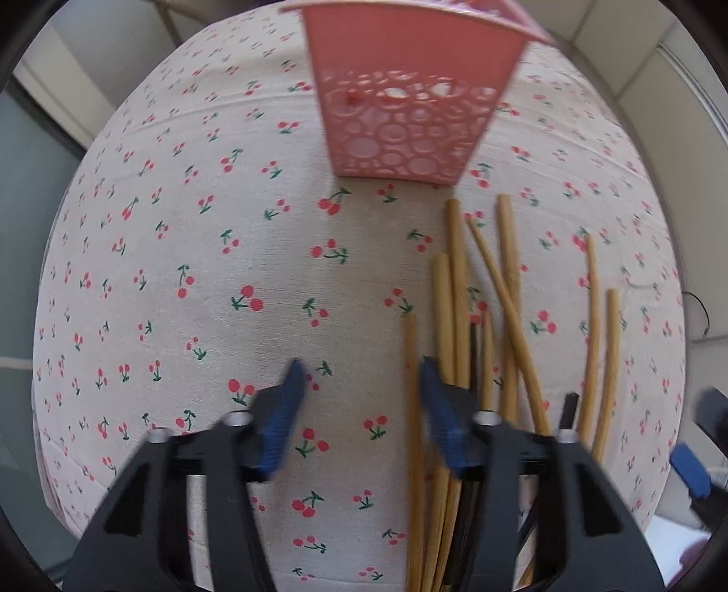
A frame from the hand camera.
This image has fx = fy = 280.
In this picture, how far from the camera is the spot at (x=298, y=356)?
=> 12.2 centimeters
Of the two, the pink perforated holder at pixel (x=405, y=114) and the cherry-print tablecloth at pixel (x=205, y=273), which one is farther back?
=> the cherry-print tablecloth
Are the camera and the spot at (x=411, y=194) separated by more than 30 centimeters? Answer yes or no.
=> no
